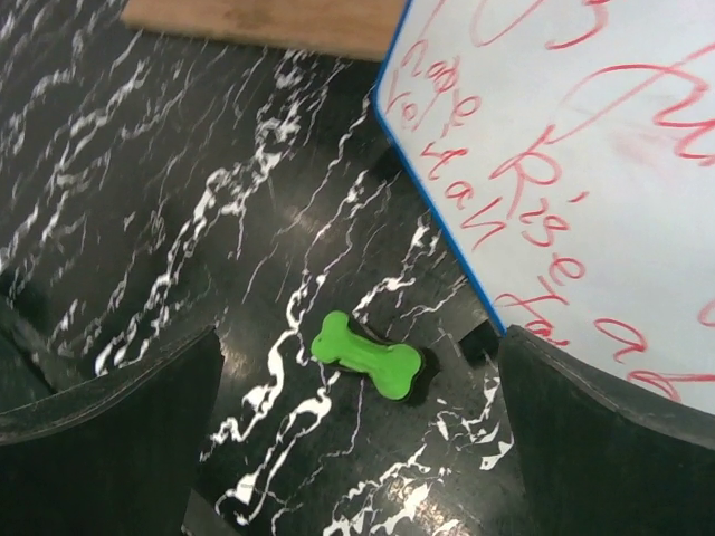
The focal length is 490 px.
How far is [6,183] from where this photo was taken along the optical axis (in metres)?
0.542

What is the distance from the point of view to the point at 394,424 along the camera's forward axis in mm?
311

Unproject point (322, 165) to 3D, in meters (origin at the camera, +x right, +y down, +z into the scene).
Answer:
(-0.028, -0.083, 0.396)

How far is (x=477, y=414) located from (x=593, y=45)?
0.208 m

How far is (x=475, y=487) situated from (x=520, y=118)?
0.210m

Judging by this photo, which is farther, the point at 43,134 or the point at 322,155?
the point at 43,134

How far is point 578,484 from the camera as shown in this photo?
0.091m

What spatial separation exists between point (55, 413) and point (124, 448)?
1.5 cm

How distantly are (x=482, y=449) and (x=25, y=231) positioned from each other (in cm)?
49.4

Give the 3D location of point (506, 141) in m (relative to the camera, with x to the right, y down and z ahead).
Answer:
(0.080, -0.068, 0.259)

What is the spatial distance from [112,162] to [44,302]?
0.150 meters

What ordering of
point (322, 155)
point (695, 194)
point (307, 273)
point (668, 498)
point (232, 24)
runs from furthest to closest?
point (232, 24)
point (322, 155)
point (307, 273)
point (695, 194)
point (668, 498)

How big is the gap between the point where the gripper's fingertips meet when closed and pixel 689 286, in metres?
0.142

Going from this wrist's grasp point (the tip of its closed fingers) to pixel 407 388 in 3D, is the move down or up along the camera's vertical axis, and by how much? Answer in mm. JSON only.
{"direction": "down", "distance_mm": 55}

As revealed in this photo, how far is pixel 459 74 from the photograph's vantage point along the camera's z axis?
28.1cm

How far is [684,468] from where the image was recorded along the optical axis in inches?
2.41

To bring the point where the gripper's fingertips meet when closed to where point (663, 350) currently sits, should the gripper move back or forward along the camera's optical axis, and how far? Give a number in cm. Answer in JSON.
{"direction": "forward", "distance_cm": 5.1}

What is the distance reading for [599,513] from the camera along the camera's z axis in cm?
8.3

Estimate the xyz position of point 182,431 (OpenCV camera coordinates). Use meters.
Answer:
(-0.042, 0.039, 0.116)

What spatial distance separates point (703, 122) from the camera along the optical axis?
0.567 feet

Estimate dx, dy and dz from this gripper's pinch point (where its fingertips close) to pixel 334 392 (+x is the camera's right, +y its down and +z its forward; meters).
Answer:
(-0.010, 0.066, 0.183)

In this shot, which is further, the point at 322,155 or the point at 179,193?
the point at 179,193

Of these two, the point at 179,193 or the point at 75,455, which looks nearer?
the point at 75,455

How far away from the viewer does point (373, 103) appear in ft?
1.211

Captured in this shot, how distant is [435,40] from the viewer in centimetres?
29.5

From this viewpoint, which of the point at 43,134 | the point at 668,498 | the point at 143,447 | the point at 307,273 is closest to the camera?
the point at 668,498

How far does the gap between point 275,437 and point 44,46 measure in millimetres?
581
